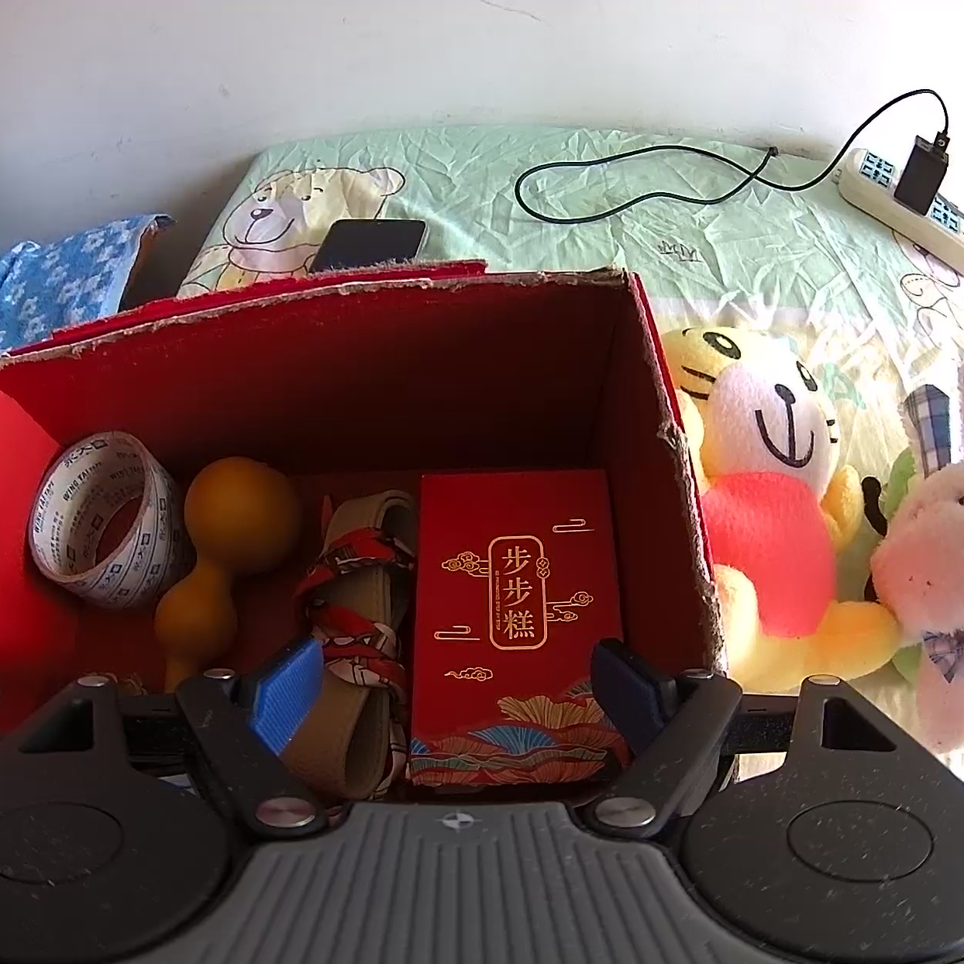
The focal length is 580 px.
Query: If someone wrongly assumed the black phone and the brown gourd were equally far from the camera, would they overestimate or underestimate how big the black phone is compared with the brown gourd?
Result: Underestimate.
Query: Treating the image as a 2D array with row 0 at the bottom, is the brown gourd in a lower-numbered row than the black phone?
Result: Yes.
Query: Where, right or left, would the brown gourd be in a top-bottom flipped copy of the picture?
Result: Left.
